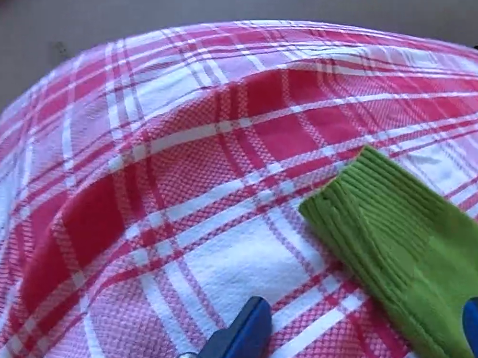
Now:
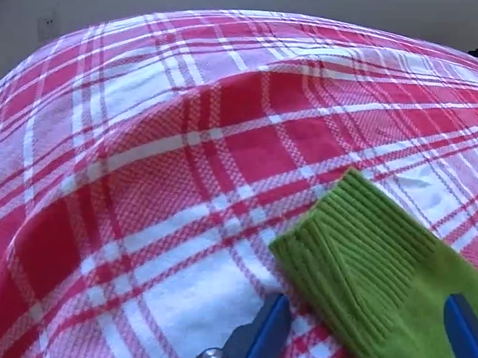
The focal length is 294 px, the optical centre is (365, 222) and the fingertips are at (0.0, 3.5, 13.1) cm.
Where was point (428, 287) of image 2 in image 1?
[445, 247]
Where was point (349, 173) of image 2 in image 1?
[366, 149]
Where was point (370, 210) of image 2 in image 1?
[387, 180]
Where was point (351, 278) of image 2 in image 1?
[375, 236]
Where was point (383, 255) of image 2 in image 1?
[402, 218]
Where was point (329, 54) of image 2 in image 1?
[339, 53]
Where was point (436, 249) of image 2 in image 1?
[451, 215]
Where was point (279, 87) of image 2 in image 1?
[298, 83]
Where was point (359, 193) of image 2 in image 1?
[376, 166]
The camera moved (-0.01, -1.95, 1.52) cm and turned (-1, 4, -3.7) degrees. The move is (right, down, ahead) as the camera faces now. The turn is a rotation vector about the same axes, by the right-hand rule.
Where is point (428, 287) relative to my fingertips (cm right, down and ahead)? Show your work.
Same point in image 1: (445, 247)
Lens distortion: small
With the camera's turn undone = (445, 247) rotated by (1, -4, 3.7) degrees = (422, 246)
Shift in y = 246 - 287 = -41 px
Pixels from centre = 246 - 222 = 24 px
Depth = (focal length × move down - pixels from centre × move ahead) / shift = (294 × (-1.95) - 24 × 1.52) / (-41) = (-573.3 - 36.48) / (-41) = -609.78 / (-41) = 14.9 cm
Right of the camera ≈ 3.3 cm
Down from the camera ≈ 3.4 cm
Offset = (right, down, depth) - fingertips = (3.3, 3.4, 14.9) - (0.0, 3.5, 13.1) = (3.3, -0.1, 1.8) cm
If I closed now, would that point be between the fingertips? no
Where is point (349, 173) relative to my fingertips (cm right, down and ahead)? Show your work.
Same point in image 1: (366, 149)
Lens distortion: small
With the camera's turn undone = (366, 149) rotated by (1, -4, 3.7) degrees = (350, 143)
Shift in y = 143 - 173 = -30 px
Pixels from centre = 143 - 222 = -79 px
Depth = (focal length × move down - pixels from centre × move ahead) / shift = (294 × (-1.95) - (-79) × 1.52) / (-30) = (-573.3 - (-120.08)) / (-30) = -453.22 / (-30) = 15.1 cm
Right of the camera = (x - centre x) × depth / focal length = (349 - 365) × 15.1 / 294 = -0.8 cm
Down from the camera = (y - centre y) × depth / focal length = (173 - 222) × 15.1 / 294 = -2.5 cm
Offset = (right, down, depth) - fingertips = (-0.8, -2.5, 15.1) - (0.0, 3.5, 13.1) = (-0.8, -6.0, 2.0) cm
If I closed now, would that point be between the fingertips? no
